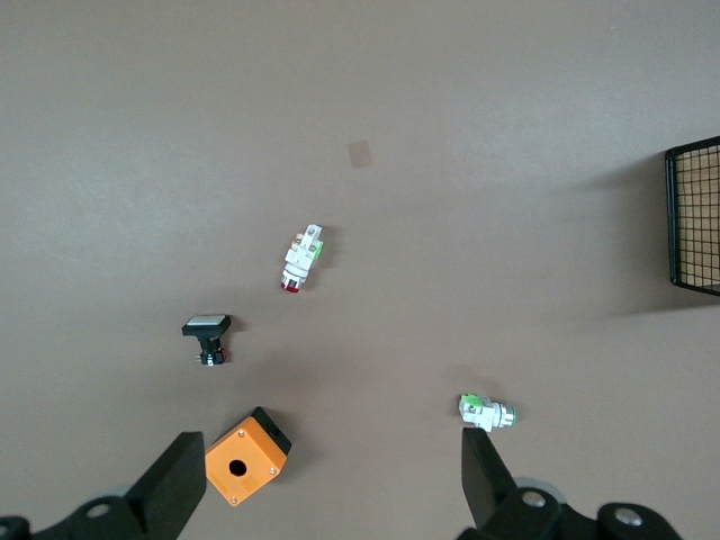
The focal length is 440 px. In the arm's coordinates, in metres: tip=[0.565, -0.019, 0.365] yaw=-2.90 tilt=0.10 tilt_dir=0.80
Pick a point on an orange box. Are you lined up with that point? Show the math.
Orange box: at (249, 456)
Where the gripper would land: (381, 282)
Error right in the picture ≈ -0.153 m
Error up in the picture ≈ -0.192 m
Picture right, in the arm's axes = (cos(yaw), sin(yaw)) = (cos(-2.90), sin(-2.90)) = (-0.971, -0.239)
Picture up, in the arm's axes = (-sin(yaw), cos(yaw)) = (0.239, -0.971)
Move = error right × picture right + error up × picture up = -0.153 × (-0.971, -0.239) + (-0.192) × (0.239, -0.971) = (0.103, 0.223) m
New position = tip + move = (0.565, -0.019) + (0.103, 0.223) = (0.668, 0.204) m
Distance to move = √(0.103² + 0.223²) = 0.246 m
Lined up (within 0.02 m)? 0.246 ≥ 0.02, so no
